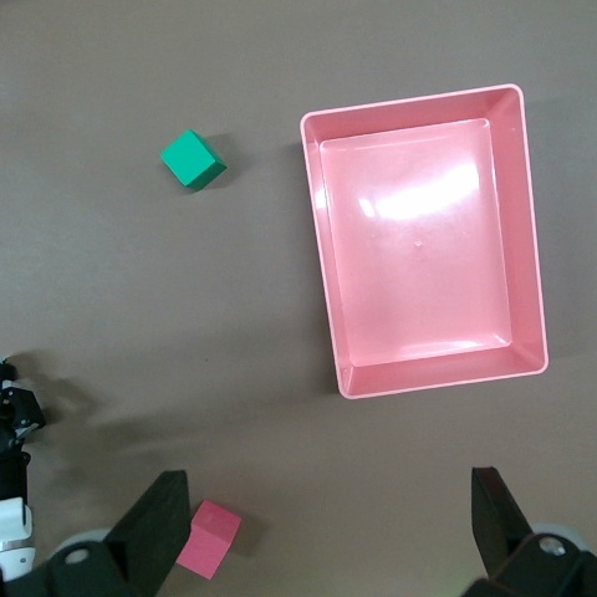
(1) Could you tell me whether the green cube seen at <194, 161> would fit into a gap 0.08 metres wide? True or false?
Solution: True.
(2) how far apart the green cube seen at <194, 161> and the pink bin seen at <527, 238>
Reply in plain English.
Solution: About 0.400 metres.
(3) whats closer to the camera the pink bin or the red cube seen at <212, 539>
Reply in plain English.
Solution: the pink bin
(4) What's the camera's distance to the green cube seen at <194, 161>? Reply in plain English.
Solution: It's about 0.570 metres away.
